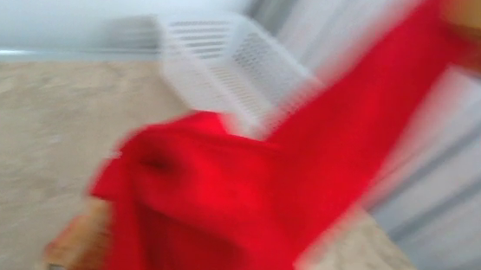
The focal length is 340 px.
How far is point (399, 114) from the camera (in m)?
0.114
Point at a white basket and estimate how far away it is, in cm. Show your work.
Location: (224, 63)
Edges: (167, 15), (277, 112)
Apparent span = sqrt((277 - 167)**2 + (112 - 15)**2) = 147 px
Real span ~ 29.1 cm
Distance = focal length * real span / apparent span = 340 * 29.1 / 147 = 67.3 cm
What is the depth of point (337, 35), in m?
0.699
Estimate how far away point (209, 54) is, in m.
0.704
